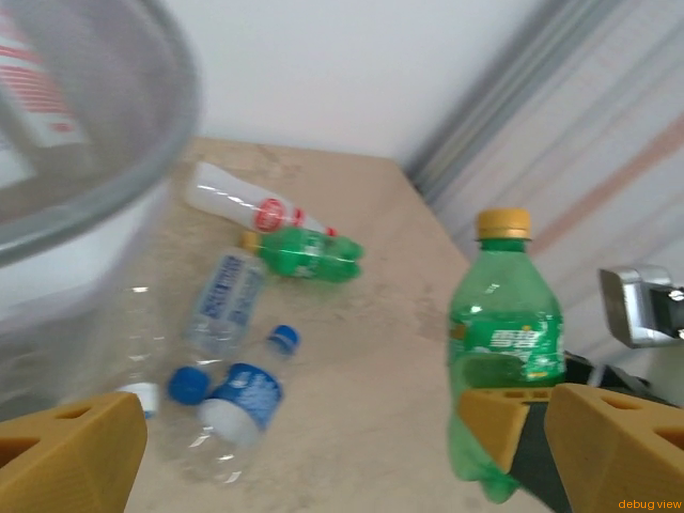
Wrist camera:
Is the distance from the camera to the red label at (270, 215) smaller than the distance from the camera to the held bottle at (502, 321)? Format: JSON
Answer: {"answer": false}
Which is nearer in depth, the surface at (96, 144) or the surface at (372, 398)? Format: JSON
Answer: {"answer": "surface at (96, 144)"}
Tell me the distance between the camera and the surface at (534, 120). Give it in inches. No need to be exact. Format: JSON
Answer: {"answer_in": 30}
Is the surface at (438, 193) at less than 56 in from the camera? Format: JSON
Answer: {"answer": true}
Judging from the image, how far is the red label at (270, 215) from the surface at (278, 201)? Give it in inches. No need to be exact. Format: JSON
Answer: {"answer_in": 1}
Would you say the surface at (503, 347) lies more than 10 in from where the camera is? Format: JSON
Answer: {"answer": false}
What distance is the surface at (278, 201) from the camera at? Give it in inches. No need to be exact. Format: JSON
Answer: {"answer_in": 21}
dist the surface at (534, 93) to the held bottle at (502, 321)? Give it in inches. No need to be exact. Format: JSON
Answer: {"answer_in": 27}
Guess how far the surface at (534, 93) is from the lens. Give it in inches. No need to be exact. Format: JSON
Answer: {"answer_in": 30}
